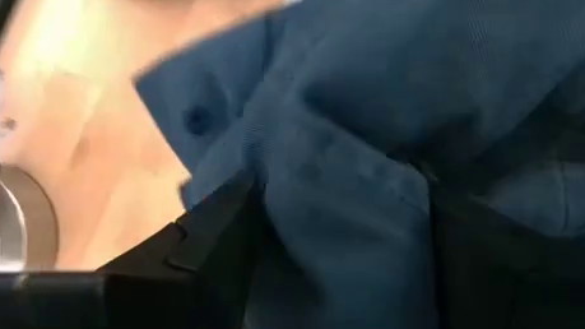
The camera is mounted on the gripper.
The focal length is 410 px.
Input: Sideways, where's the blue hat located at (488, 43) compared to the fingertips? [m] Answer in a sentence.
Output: Compared with the fingertips, the blue hat located at (488, 43) sits off to the side by 0.035 metres to the right.
